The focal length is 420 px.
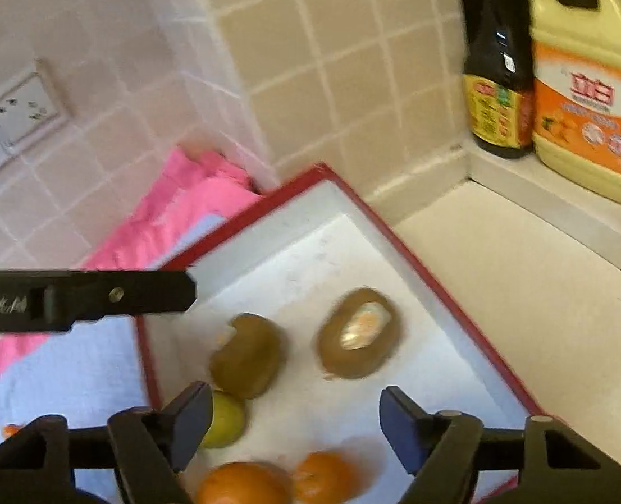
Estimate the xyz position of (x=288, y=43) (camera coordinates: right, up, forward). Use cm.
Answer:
(-1.7, 17.4, 32.1)

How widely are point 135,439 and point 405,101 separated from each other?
1.348 ft

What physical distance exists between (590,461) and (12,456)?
0.11 m

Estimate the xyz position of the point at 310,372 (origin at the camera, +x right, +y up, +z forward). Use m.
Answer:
(0.000, -0.093, 0.316)

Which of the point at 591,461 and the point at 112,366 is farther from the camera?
the point at 112,366

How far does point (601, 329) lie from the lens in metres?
0.31

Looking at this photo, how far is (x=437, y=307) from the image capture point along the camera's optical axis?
11.02 inches

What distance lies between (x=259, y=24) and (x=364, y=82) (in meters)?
0.12

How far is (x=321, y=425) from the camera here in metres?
0.28

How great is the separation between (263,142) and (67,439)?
1.052 feet

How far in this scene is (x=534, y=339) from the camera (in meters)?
0.33

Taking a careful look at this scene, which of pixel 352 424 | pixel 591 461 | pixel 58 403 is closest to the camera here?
pixel 591 461

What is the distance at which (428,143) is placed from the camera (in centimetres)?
45.5

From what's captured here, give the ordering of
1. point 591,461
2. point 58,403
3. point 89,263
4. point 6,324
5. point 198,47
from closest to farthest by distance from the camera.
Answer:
point 591,461
point 6,324
point 198,47
point 58,403
point 89,263

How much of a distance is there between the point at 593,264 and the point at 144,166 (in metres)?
0.53

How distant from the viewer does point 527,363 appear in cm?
31.3

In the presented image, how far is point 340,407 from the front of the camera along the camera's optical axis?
29.0cm

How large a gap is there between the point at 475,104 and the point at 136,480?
46.6 cm

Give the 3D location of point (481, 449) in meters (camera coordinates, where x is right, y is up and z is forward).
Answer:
(0.038, -0.042, 0.079)

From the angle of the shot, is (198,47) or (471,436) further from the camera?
(198,47)

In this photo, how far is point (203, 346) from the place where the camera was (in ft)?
1.21

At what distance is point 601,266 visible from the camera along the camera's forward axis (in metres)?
0.35

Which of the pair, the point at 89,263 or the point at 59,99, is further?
the point at 89,263
